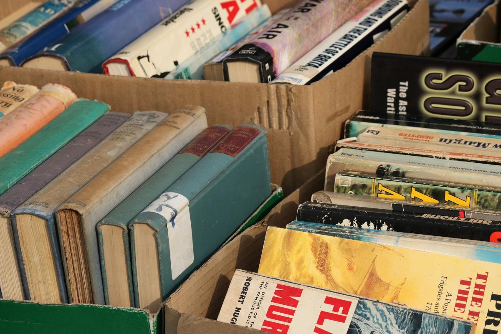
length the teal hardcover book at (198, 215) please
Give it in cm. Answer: 21.8
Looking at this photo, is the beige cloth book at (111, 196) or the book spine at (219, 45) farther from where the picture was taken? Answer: book spine
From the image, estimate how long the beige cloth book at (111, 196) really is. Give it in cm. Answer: 21.8
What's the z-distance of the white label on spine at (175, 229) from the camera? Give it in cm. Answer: 92.0
